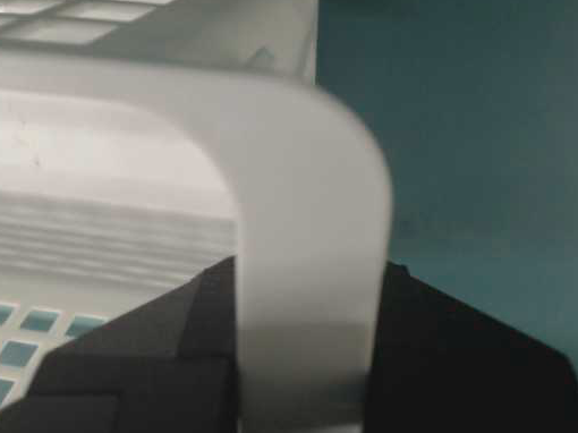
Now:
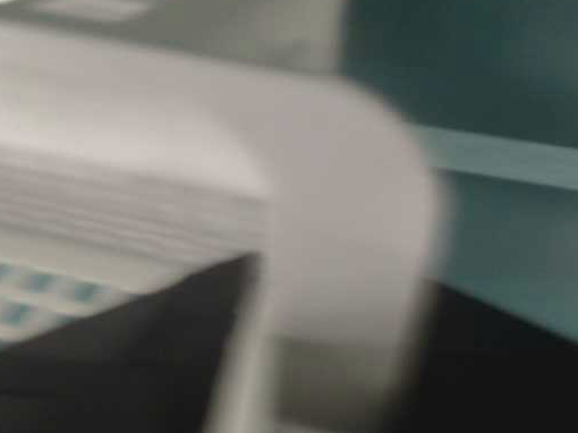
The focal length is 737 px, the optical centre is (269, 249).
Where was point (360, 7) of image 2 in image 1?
hidden
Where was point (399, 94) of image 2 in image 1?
hidden
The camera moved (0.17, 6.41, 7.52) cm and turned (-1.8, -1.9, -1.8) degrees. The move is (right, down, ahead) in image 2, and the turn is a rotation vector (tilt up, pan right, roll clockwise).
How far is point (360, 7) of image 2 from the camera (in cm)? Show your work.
Same point in image 1: hidden, so can't triangulate
Estimated depth ≈ 18.1 cm
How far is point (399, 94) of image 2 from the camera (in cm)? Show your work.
Same point in image 1: hidden, so can't triangulate
Estimated depth ≈ 19.1 cm
